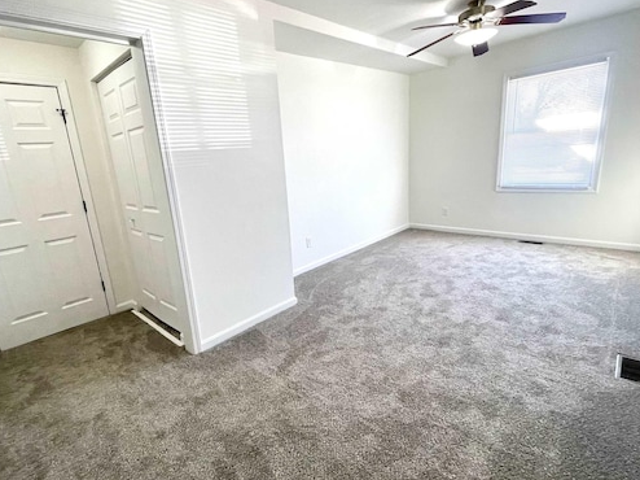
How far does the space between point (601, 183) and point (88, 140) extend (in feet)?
18.6

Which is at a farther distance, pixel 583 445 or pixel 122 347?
pixel 122 347

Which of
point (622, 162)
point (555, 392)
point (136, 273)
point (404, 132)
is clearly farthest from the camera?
point (404, 132)

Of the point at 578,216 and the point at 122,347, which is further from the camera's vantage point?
the point at 578,216

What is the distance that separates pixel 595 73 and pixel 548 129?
676 mm

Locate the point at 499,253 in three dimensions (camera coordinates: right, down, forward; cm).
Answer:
(226, 18, 426)

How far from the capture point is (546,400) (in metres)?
1.84

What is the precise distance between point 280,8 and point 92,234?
103 inches

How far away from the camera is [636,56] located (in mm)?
3664

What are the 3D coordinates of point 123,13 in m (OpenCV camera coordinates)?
(-1.15, -1.32, 1.78)

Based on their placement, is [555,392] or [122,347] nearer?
[555,392]

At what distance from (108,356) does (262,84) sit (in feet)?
8.10

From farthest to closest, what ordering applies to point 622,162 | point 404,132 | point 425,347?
point 404,132, point 622,162, point 425,347

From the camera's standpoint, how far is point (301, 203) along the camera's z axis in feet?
12.6

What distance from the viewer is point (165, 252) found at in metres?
2.39

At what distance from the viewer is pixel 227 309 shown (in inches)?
99.1

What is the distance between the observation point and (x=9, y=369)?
222cm

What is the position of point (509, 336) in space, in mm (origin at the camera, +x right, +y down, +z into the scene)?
(1384, 714, 2459)

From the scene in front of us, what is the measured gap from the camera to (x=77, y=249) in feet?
9.21

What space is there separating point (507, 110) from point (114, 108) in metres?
4.72

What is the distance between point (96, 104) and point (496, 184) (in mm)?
5023

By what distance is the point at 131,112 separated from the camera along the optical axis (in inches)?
93.2

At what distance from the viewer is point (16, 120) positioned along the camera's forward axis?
7.84 ft
